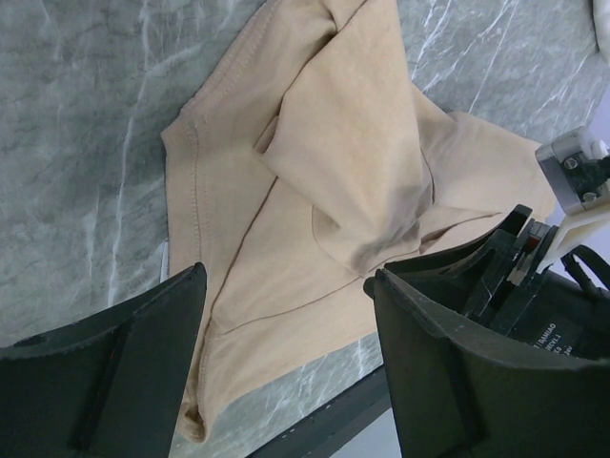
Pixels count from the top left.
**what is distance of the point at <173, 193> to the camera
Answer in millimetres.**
About 198mm.

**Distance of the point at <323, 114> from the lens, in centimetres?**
About 22.7cm.

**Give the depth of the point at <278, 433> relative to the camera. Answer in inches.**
About 15.4in.

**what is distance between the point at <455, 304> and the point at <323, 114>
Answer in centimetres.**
About 14.7cm.

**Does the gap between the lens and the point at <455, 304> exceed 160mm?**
Yes.

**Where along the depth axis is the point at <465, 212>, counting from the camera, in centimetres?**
About 44.4cm.

